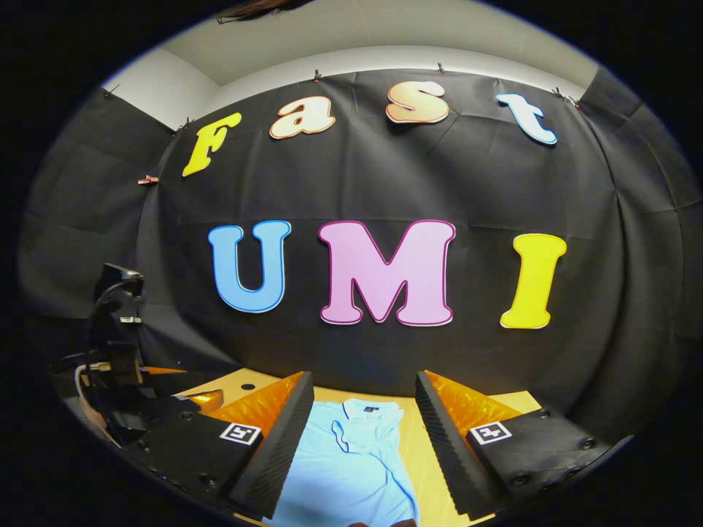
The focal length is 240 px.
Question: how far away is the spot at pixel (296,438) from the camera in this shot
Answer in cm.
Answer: 8.3

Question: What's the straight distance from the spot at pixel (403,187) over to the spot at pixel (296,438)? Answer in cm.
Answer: 62.1

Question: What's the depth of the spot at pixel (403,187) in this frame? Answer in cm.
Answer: 58.1

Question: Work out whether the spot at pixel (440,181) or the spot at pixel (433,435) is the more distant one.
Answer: spot at pixel (440,181)

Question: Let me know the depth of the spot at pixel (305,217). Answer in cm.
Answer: 63.1

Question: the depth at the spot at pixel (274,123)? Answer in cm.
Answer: 64.1

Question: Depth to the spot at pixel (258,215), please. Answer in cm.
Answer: 64.8

